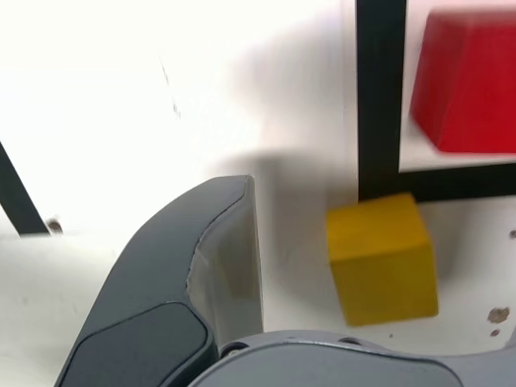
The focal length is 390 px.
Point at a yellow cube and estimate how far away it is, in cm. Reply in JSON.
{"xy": [381, 259], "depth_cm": 15.3}
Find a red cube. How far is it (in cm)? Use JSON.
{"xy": [494, 81], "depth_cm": 11.4}
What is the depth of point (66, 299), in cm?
24.6
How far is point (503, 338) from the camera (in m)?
0.221
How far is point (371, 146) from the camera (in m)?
0.169
